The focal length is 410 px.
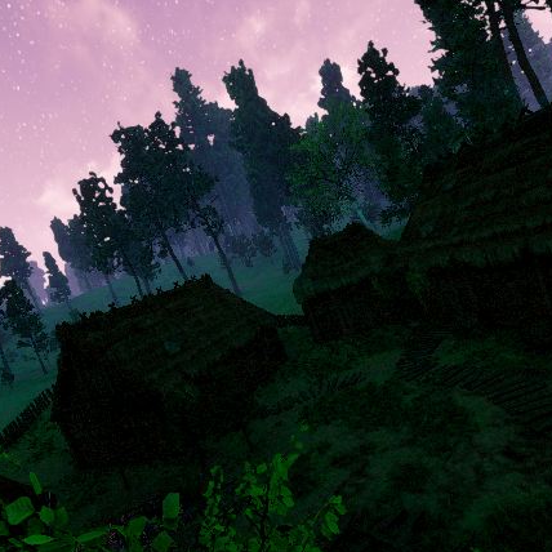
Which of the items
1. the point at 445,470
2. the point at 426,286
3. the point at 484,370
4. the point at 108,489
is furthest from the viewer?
the point at 426,286

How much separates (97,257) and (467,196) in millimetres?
65745

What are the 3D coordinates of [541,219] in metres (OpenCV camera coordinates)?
(8.82, -1.82, 13.85)

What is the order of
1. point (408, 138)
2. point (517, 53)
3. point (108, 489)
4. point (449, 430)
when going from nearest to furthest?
point (449, 430)
point (108, 489)
point (517, 53)
point (408, 138)

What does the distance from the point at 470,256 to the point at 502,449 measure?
9.37 metres

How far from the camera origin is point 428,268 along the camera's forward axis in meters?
20.4

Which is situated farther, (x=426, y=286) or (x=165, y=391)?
(x=426, y=286)

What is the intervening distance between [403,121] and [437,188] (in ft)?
135

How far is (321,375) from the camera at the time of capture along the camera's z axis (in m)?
21.6

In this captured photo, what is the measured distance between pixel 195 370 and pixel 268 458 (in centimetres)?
786

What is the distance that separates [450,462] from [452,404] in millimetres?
2978

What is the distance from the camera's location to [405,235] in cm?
2380

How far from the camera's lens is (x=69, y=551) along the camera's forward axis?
1783mm

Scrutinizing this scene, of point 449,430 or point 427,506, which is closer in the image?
point 427,506

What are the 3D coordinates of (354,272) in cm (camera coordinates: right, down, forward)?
(478, -12, 2515)

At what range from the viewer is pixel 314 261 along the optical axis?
27.2m

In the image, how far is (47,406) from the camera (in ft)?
112

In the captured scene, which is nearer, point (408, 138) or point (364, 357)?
point (364, 357)

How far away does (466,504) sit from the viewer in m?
8.15

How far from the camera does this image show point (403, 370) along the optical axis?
1671 cm

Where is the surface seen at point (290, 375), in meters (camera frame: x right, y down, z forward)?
(0.91, 5.93, 23.84)

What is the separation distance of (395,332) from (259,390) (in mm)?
8783

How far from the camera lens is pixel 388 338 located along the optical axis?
21.9 metres
